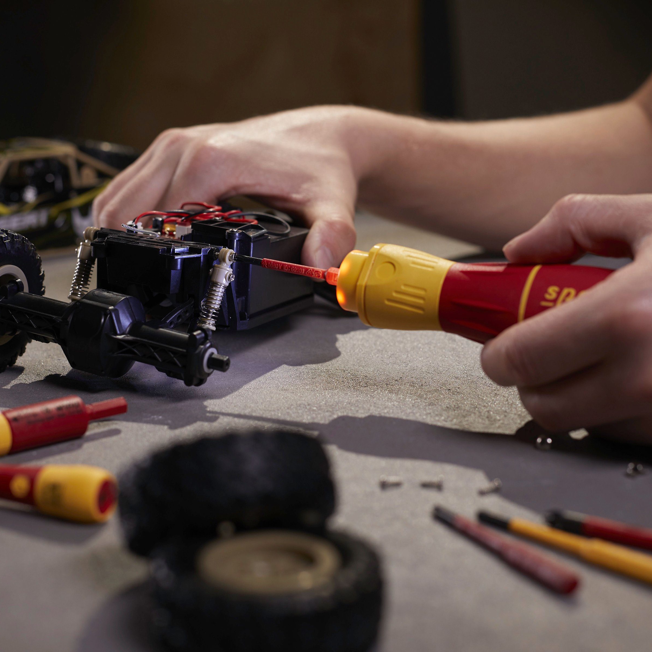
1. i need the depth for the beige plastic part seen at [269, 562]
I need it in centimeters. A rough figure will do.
Looks like 29 cm.
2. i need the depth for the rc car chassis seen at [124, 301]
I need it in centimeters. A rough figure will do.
Looks like 43 cm.
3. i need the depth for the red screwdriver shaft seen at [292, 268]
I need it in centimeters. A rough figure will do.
Looks like 45 cm.
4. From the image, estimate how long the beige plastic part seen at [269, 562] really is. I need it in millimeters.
Somewhere around 39 mm.
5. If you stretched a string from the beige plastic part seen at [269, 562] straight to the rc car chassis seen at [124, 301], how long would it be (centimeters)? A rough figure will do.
approx 17 cm
